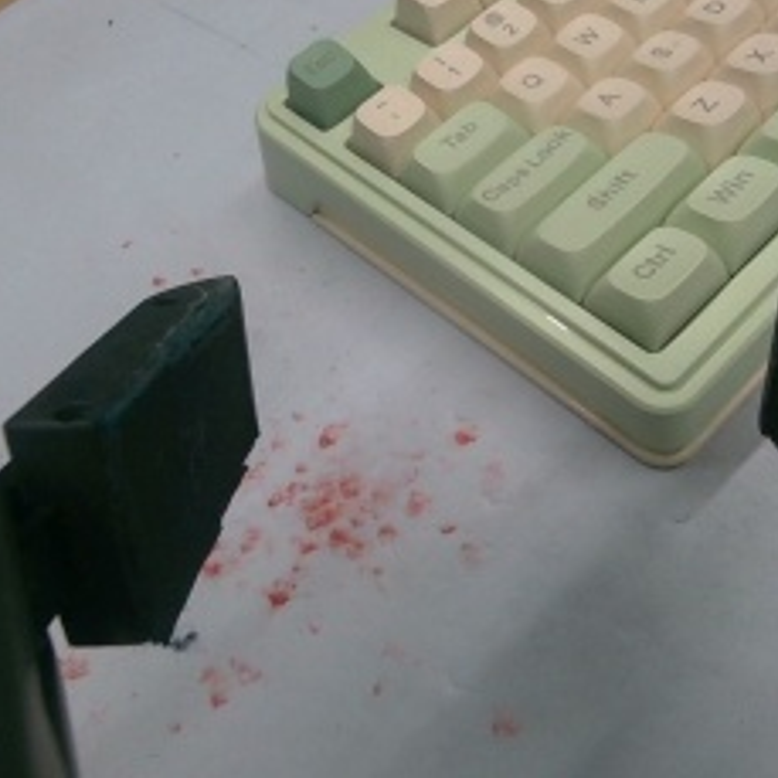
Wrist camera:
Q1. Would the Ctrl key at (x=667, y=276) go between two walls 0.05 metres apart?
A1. Yes

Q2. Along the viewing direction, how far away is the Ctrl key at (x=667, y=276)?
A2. 13.5 centimetres

